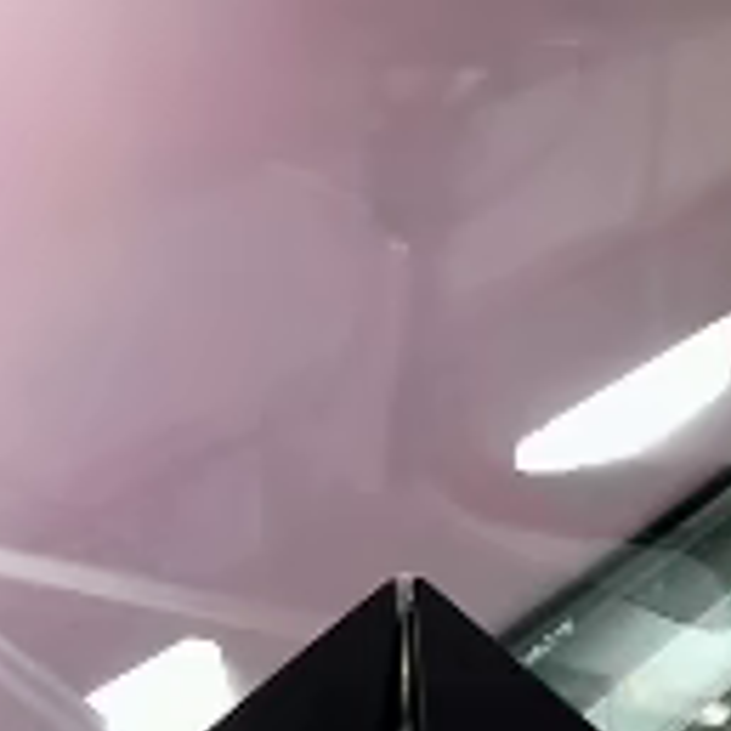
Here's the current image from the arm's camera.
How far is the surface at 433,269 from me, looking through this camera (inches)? 13.2 in.
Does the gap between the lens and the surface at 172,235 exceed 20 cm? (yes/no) Yes
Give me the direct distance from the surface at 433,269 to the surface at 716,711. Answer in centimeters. That's roughly 25.6 cm.
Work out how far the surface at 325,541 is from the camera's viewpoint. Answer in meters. Around 0.341 m.
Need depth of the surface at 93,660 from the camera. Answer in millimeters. The depth is 297 mm.
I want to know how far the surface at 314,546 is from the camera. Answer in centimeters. About 33.9 cm from the camera.
